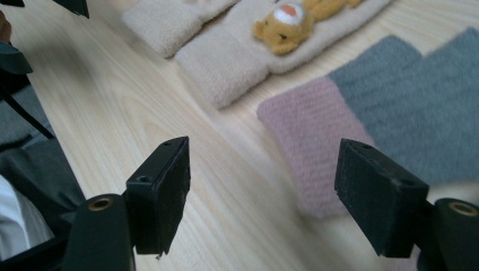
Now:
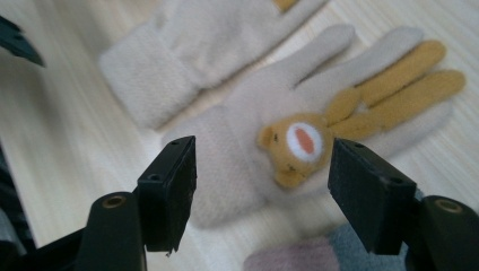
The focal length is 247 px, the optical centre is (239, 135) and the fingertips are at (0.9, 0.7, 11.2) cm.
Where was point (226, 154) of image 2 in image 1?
[229, 47]
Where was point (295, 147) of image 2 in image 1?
[281, 15]
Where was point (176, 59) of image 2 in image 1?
[182, 3]
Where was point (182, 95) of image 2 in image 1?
[189, 22]
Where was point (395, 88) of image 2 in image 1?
out of view
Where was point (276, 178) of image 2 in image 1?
[272, 51]
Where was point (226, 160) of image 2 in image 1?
[230, 50]
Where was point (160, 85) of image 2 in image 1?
[171, 18]
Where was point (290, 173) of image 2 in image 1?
[283, 42]
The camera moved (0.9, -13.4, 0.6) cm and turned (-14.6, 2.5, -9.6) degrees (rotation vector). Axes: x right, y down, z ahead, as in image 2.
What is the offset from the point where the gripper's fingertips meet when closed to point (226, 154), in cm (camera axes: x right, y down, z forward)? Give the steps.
In image 1: (229, 47)
Lens distortion: small
With the camera's turn undone = (229, 47) rotated by (14.6, -2.5, 9.6) degrees = (239, -34)
Shift in y = -34 − 154 = -188 px
Pixels from centre = -34 − 135 = -169 px
Depth = (focal length × move down − pixels from centre × move ahead) ÷ shift = (247 × (-13.4) − (-169) × 0.6) ÷ (-188) = (-3309.8 − (-101.4)) ÷ (-188) = -3208.4 ÷ (-188) = 17.1 cm
Right of the camera = (x − centre x) × depth ÷ focal length = (226 − 239) × 17.1 ÷ 247 = -0.9 cm
Down from the camera = (y − centre y) × depth ÷ focal length = (154 − 135) × 17.1 ÷ 247 = 1.3 cm
Offset = (right, down, depth) − fingertips = (-0.9, 1.3, 17.1) − (0.9, 0.7, 11.2) = (-1.8, 0.6, 5.9) cm
Between the fingers? no
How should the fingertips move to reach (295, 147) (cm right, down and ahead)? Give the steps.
In image 1: (281, 15)
Lens distortion: small
With the camera's turn undone = (281, 15) rotated by (14.6, -2.5, 9.6) degrees = (305, -64)
Shift in y = -64 − 147 = -211 px
Pixels from centre = -64 − 135 = -199 px
Depth = (focal length × move down − pixels from centre × move ahead) ÷ shift = (247 × (-13.4) − (-199) × 0.6) ÷ (-211) = (-3309.8 − (-119.4)) ÷ (-211) = -3190.4 ÷ (-211) = 15.1 cm
Right of the camera = (x − centre x) × depth ÷ focal length = (295 − 239) × 15.1 ÷ 247 = 3.4 cm
Down from the camera = (y − centre y) × depth ÷ focal length = (147 − 135) × 15.1 ÷ 247 = 0.7 cm
Offset = (right, down, depth) − fingertips = (3.4, 0.7, 15.1) − (0.9, 0.7, 11.2) = (2.5, 0.0, 3.9) cm
Between the fingers? no
